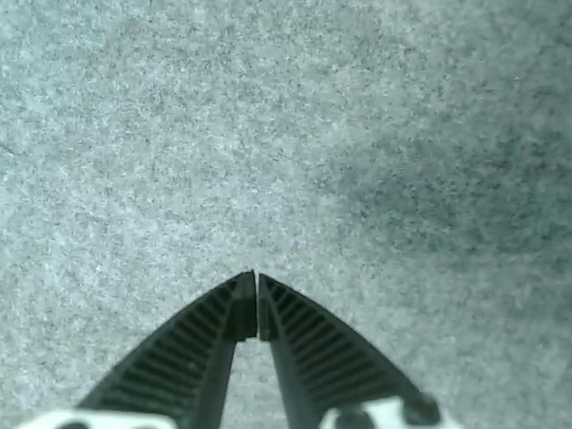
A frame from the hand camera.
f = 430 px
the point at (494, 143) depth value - 17 centimeters.
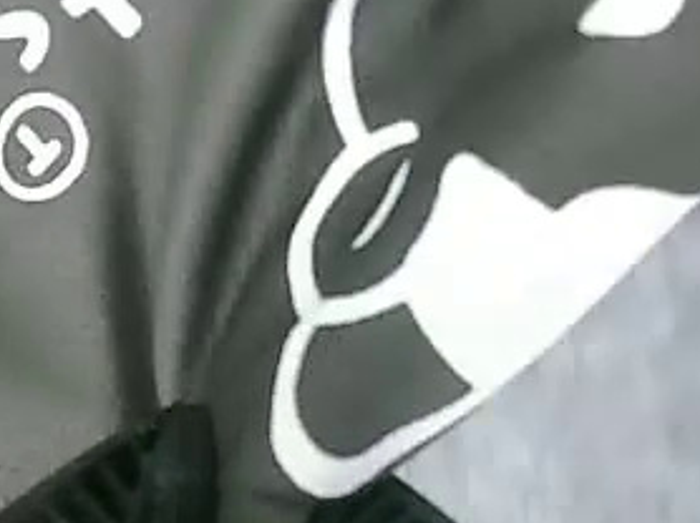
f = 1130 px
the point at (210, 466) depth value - 13 centimeters.
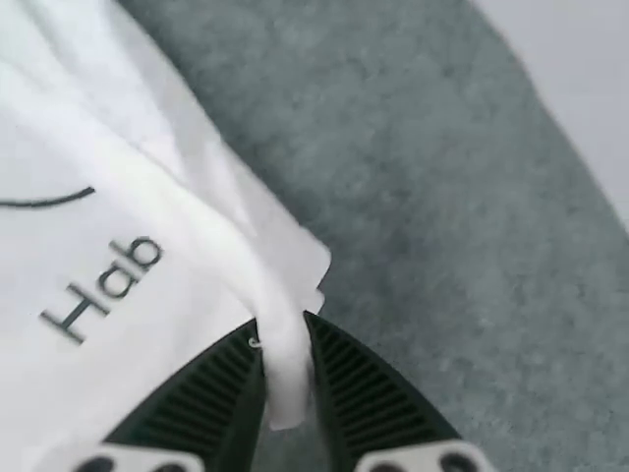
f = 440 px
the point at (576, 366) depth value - 33 centimeters.
